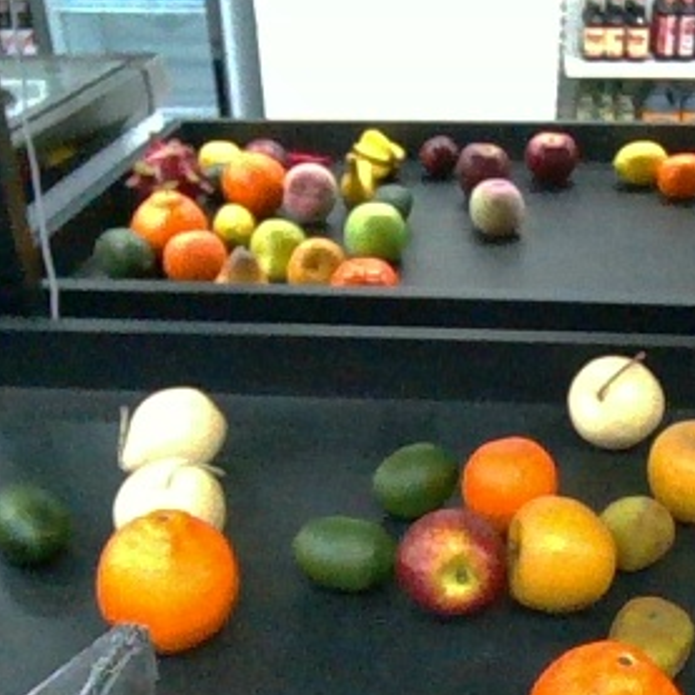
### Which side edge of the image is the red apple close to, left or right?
right

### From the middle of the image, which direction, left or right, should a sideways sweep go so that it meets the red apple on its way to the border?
right

